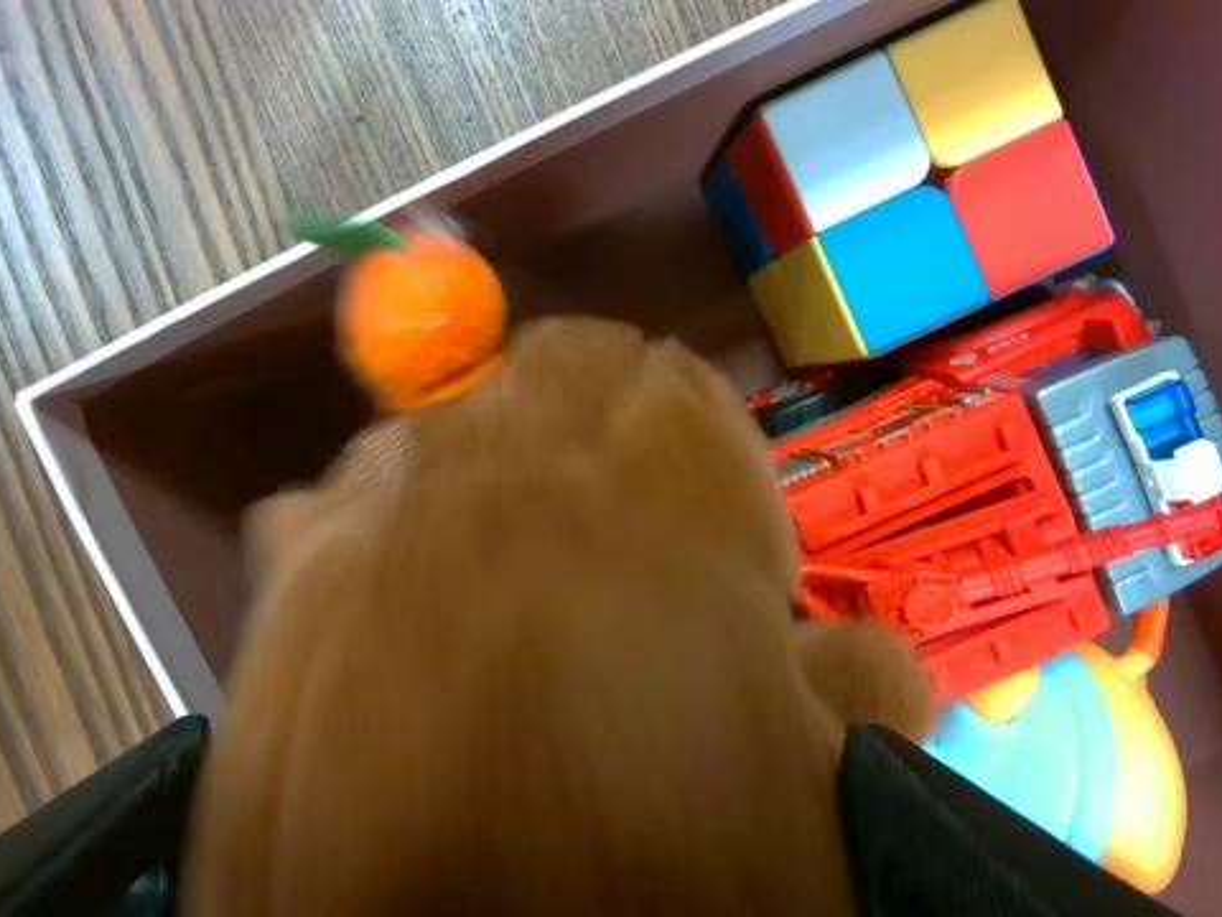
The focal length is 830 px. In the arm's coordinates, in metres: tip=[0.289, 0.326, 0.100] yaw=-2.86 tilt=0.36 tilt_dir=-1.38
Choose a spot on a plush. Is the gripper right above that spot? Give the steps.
Plush: pixel (546, 711)
Spot straight below the gripper: (532, 759)
Offset right in the picture ~ 0.002 m
Offset up in the picture ~ 0.010 m
Picture right, in the arm's axes = (cos(yaw), sin(yaw)) = (cos(-2.86), sin(-2.86)) = (-0.961, -0.278)
Picture up, in the arm's axes = (-sin(yaw), cos(yaw)) = (0.278, -0.961)
Move = offset right * picture right + offset up * picture up = 0.002 * (-0.961, -0.278) + 0.010 * (0.278, -0.961) = (0.001, -0.010) m
New position = tip + move = (0.289, 0.326) + (0.001, -0.010) = (0.290, 0.316) m
Length of the move = sqrt(0.001**2 + (-0.010)**2) = 0.010 m
Lined up (within 0.02 m)? 0.010 < 0.02, so yes
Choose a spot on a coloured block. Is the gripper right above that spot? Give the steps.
Coloured block: pixel (968, 67)
Spot straight below the gripper: (532, 759)
Offset right in the picture ~ 0.080 m
Offset up in the picture ~ 0.101 m
Picture right, in the arm's axes = (cos(yaw), sin(yaw)) = (cos(-2.86), sin(-2.86)) = (-0.961, -0.278)
Picture up, in the arm's axes = (-sin(yaw), cos(yaw)) = (0.278, -0.961)
Move = offset right * picture right + offset up * picture up = 0.080 * (-0.961, -0.278) + 0.101 * (0.278, -0.961) = (-0.049, -0.119) m
New position = tip + move = (0.289, 0.326) + (-0.049, -0.119) = (0.240, 0.207) m
Length of the move = sqrt((-0.049)**2 + (-0.119)**2) = 0.129 m
Lined up (within 0.02 m)? 0.129 >= 0.02, so no
